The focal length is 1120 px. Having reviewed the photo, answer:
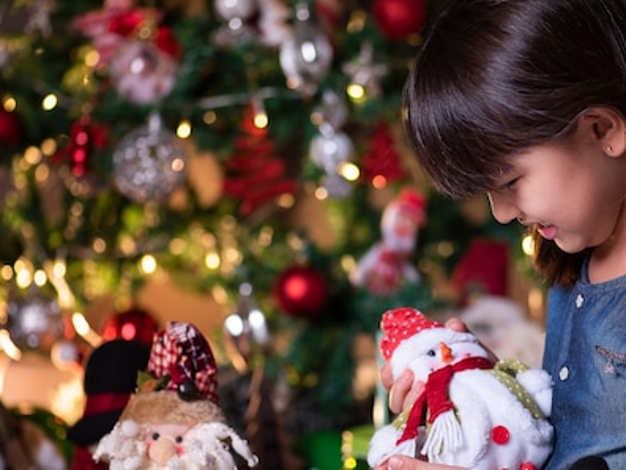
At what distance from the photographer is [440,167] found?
3.34ft

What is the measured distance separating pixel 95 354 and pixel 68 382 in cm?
131

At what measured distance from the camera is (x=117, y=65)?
236cm

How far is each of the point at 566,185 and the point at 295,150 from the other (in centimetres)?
201

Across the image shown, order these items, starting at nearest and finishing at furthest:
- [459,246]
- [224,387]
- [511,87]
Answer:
1. [511,87]
2. [224,387]
3. [459,246]

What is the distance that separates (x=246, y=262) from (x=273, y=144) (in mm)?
307

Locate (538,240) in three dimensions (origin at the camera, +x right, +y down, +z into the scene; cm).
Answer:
(24, 1, 117)

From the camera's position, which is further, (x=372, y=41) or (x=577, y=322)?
(x=372, y=41)

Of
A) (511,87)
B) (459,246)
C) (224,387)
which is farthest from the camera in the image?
(459,246)

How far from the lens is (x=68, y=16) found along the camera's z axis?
103 inches

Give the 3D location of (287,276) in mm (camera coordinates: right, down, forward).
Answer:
(-53, 88, 2353)

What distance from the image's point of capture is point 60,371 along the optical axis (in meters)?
2.95

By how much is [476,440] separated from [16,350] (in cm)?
171

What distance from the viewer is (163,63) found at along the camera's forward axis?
238 centimetres

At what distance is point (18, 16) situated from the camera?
10.2 feet

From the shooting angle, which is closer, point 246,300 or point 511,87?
point 511,87

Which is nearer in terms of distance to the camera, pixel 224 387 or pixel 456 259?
pixel 224 387

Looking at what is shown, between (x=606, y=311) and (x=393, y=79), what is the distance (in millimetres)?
1480

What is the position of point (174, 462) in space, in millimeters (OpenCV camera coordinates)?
(-150, 247, 1219)

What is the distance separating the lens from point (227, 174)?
8.61 ft

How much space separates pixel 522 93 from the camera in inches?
37.0

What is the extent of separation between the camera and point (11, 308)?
2456mm

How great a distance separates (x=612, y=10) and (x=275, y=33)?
144 centimetres
